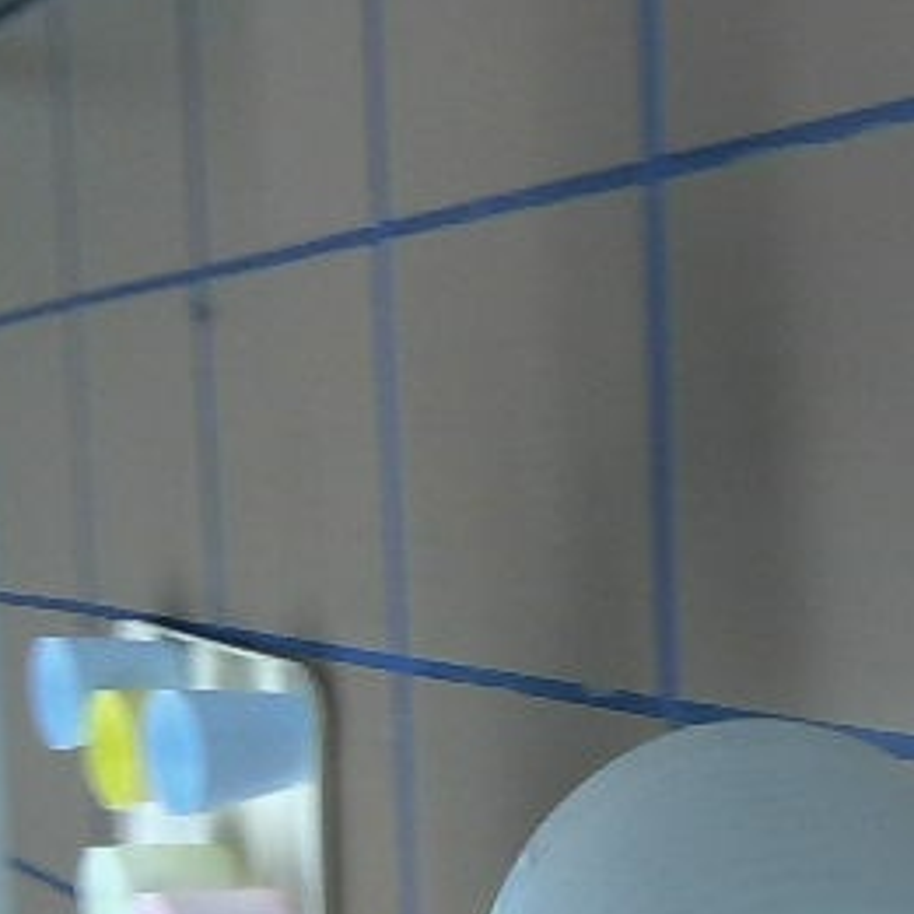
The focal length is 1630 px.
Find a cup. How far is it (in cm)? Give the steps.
Location: (222, 744)
Edges: (145, 751), (313, 751)
Size in the image = 313 - 145 = 168 px
True size: about 9.8 cm
Distance = focal length * true size / size in the image = 1630 * 9.8 / 168 = 95.1 cm
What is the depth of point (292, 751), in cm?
99.4
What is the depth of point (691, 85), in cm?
75.7
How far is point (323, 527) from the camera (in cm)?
102.7
